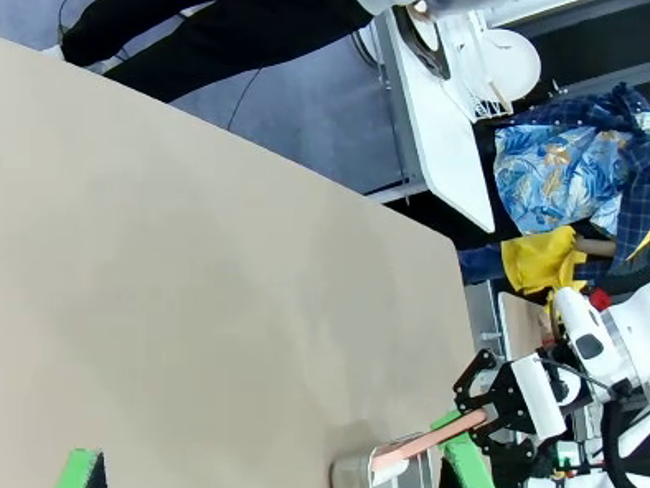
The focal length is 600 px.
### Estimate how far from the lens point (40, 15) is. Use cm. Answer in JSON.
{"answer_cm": 148.6}

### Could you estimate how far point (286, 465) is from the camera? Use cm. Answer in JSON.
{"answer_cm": 56.5}

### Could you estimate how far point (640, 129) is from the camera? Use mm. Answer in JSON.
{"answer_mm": 1796}

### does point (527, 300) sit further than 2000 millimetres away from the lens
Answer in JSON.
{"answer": true}

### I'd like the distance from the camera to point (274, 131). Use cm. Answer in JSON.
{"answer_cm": 247.9}

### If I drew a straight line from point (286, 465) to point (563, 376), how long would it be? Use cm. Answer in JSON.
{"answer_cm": 28.3}

